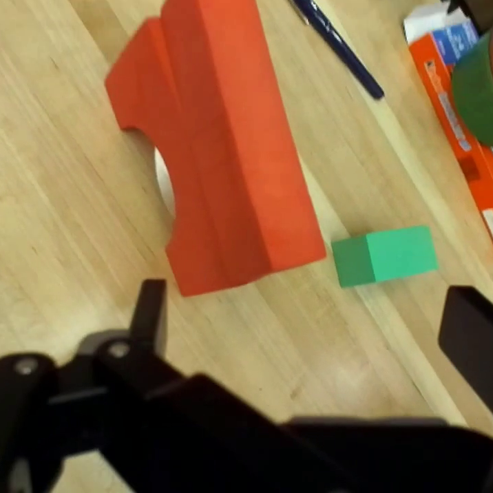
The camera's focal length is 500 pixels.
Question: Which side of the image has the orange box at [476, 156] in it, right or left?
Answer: right

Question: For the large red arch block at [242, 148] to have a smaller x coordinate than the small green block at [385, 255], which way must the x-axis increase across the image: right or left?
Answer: right

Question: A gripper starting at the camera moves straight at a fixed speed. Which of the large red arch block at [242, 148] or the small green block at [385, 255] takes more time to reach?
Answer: the small green block

